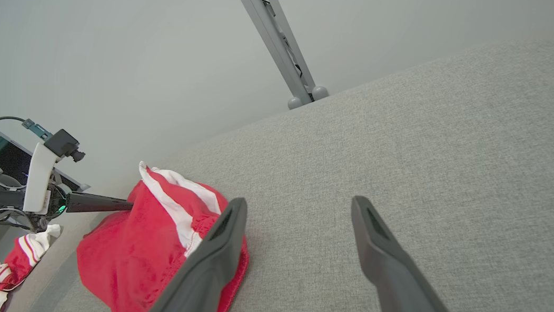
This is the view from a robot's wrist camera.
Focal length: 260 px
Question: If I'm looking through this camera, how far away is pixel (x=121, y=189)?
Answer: Looks like 51.6 cm.

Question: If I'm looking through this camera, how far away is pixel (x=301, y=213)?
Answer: Looks like 24.8 cm.

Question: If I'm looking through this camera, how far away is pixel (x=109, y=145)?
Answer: Looks like 89.5 cm.

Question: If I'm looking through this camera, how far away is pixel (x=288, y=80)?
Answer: Looks like 66.2 cm.

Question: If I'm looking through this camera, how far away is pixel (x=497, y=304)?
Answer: Looks like 13.6 cm.

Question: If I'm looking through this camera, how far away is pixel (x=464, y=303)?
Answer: Looks like 14.4 cm.

